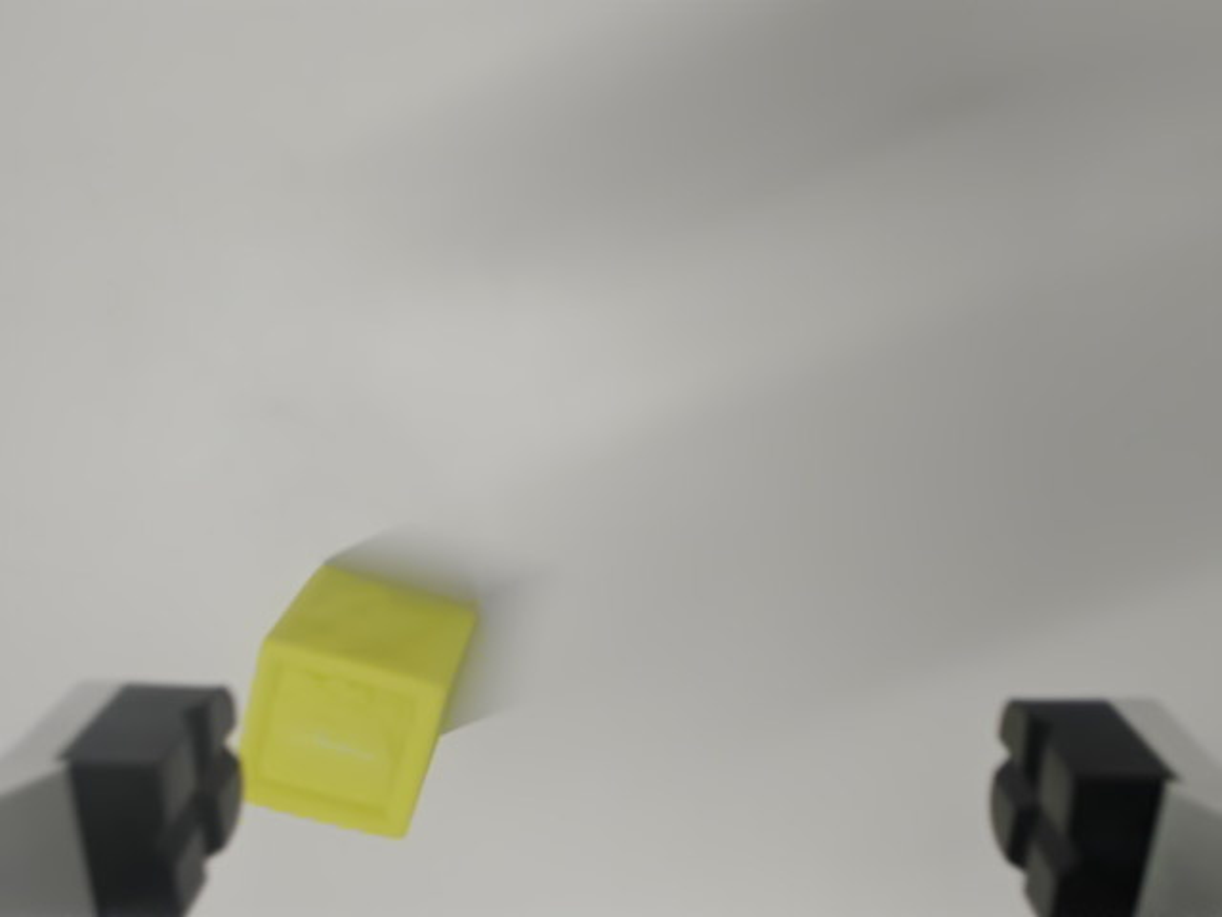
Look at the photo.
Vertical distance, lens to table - 30 cm.
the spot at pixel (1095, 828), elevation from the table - 22 cm.
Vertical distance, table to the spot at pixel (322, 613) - 3 cm.
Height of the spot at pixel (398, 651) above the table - 4 cm.
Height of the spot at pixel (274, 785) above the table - 5 cm.
